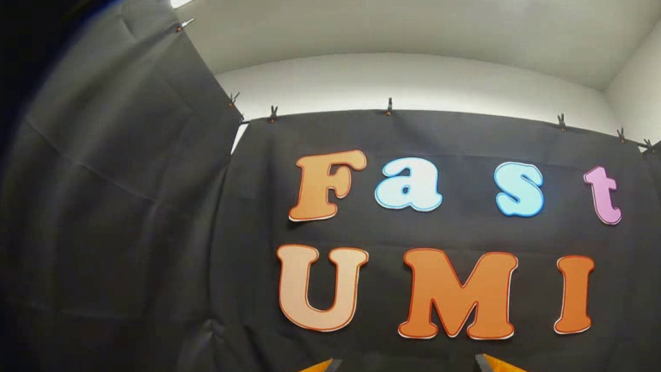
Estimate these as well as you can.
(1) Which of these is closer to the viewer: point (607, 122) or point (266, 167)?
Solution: In the comparison between point (607, 122) and point (266, 167), the closer to the camera is point (266, 167).
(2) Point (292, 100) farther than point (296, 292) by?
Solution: The distance from the camera to point (292, 100) exceeds that to point (296, 292) by 113.2 cm.
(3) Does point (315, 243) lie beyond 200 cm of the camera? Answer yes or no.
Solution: no
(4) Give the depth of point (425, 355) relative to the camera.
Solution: By my estimate, point (425, 355) is 60.5 cm from the camera.
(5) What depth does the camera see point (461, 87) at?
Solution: From where the picture was taken, point (461, 87) is about 169.5 cm away.
